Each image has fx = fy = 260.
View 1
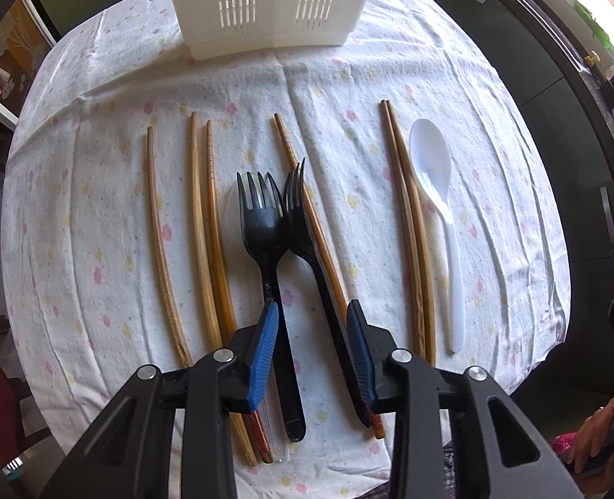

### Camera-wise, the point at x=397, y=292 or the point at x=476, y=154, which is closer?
The point at x=397, y=292

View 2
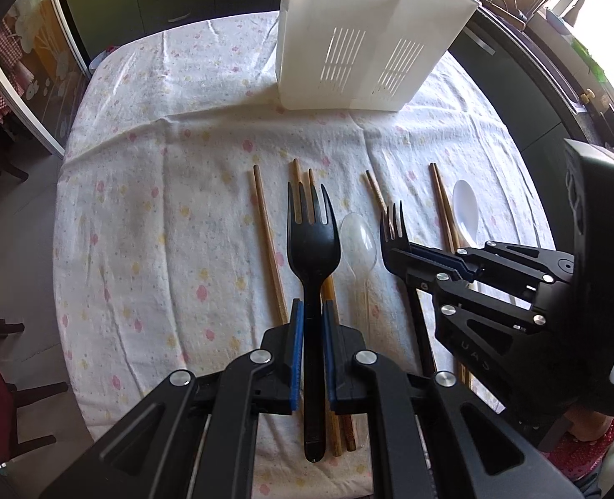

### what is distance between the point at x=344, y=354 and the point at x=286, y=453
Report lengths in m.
0.14 metres

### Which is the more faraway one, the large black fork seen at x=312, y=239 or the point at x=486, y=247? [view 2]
The point at x=486, y=247

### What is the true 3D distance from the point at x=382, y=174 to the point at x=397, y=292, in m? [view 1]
0.08 metres

